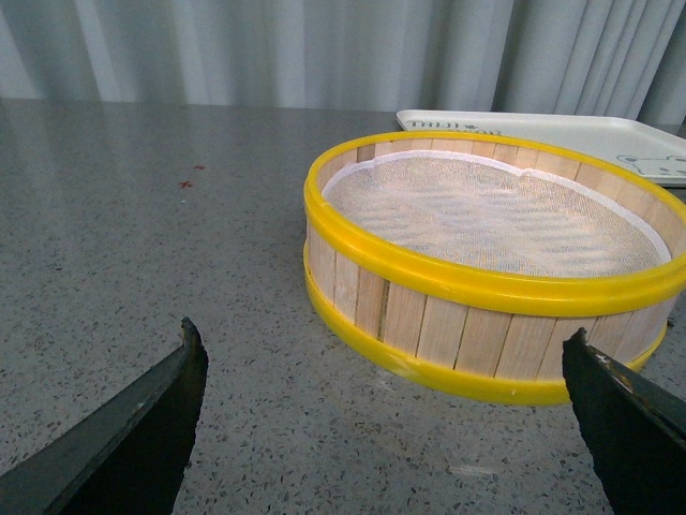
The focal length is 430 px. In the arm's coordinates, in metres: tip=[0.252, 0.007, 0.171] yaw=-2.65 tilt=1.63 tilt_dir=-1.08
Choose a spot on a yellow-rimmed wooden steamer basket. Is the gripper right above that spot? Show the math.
Yellow-rimmed wooden steamer basket: at (458, 327)
Going straight down, the gripper lands: below the picture
Error right in the picture ≈ 0.041 m
Error up in the picture ≈ 0.070 m
Picture right, in the arm's axes = (cos(yaw), sin(yaw)) = (cos(-2.65), sin(-2.65)) = (-0.882, -0.472)
Picture up, in the arm's axes = (-sin(yaw), cos(yaw)) = (0.472, -0.882)
Move = error right * picture right + error up * picture up = 0.041 * (-0.882, -0.472) + 0.070 * (0.472, -0.882) = (-0.003, -0.081) m
Goal = tip + move = (0.252, 0.007) + (-0.003, -0.081) = (0.249, -0.074) m
Length of the move = sqrt((-0.003)^2 + (-0.081)^2) = 0.081 m
Lined up (within 0.02 m)? 0.081 >= 0.02, so no
